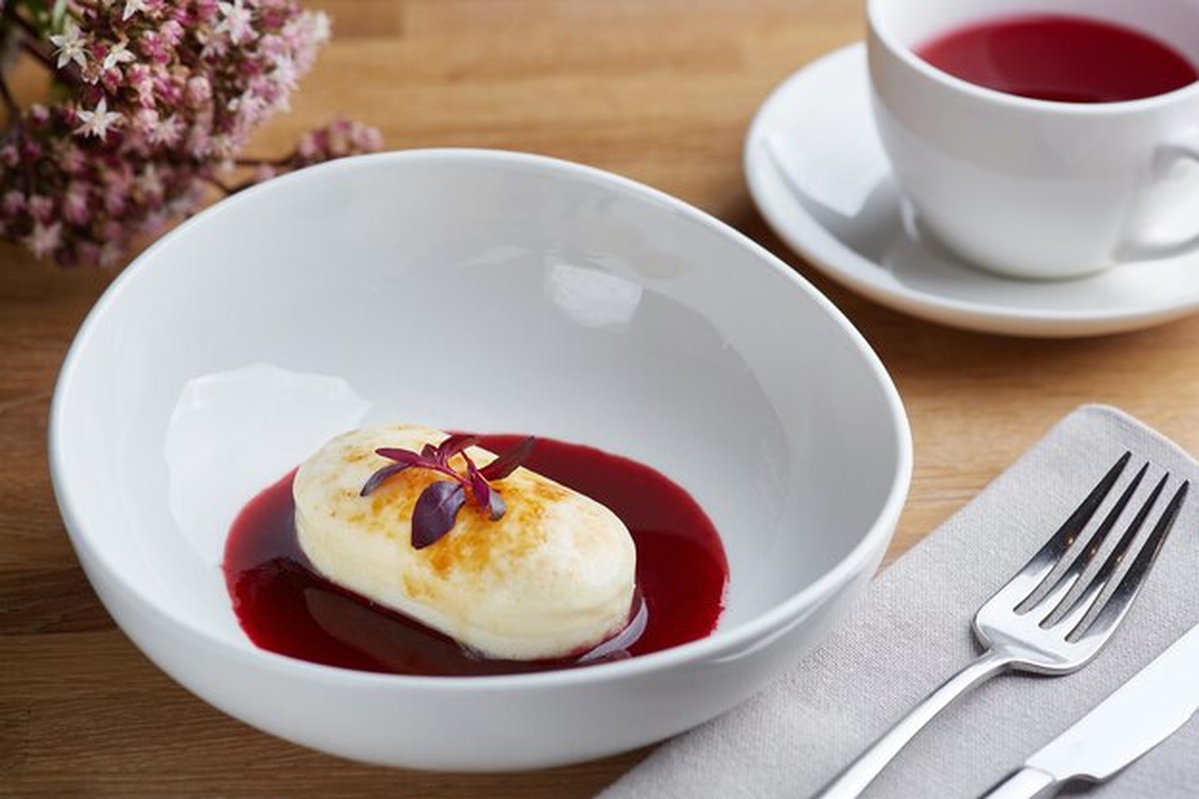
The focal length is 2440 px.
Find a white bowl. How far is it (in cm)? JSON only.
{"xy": [472, 357], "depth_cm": 62.6}
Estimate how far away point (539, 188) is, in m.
0.620
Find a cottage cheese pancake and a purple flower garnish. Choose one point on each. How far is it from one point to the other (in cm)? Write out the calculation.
Cottage cheese pancake: at (481, 552), depth ≈ 52.0 cm
Purple flower garnish: at (454, 489), depth ≈ 52.8 cm
Offset across the image ≈ 1.5 cm
Depth offset = 52.8 - 52.0 = 0.8 cm
Total distance = √(offset across the image² + depth offset²) = √(1.5² + 0.8²) = 1.7 cm
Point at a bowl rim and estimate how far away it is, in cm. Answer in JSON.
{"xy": [546, 677], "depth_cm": 46.5}
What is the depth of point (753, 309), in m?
0.593
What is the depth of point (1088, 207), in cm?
64.1
